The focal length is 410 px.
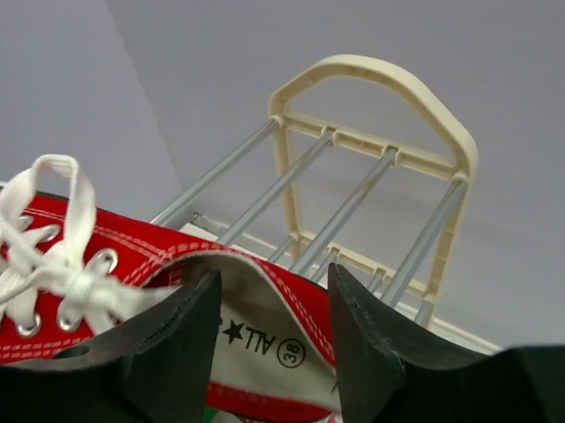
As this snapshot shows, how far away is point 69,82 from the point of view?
22.04 inches

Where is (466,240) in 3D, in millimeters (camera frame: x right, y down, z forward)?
(213, 33, 466)

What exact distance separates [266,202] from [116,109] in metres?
0.439

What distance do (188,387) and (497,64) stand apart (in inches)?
13.55

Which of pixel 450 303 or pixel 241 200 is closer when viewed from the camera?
pixel 450 303

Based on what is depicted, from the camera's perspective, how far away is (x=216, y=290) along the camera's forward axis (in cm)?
13.9

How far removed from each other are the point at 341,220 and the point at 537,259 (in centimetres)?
27.7

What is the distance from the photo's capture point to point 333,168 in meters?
0.514

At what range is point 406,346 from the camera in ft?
0.247

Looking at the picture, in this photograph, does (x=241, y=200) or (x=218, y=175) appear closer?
(x=218, y=175)

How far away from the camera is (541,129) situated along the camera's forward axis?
33.9 cm

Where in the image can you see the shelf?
[369, 68]

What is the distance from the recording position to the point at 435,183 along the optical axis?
0.438 m

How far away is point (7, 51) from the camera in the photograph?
1.608 feet

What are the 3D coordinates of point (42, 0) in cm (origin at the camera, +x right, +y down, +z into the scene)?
(-29.5, -25.9, 50.4)

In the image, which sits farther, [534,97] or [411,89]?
[534,97]

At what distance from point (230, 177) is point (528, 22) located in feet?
1.511

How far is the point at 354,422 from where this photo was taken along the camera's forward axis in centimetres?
9.5
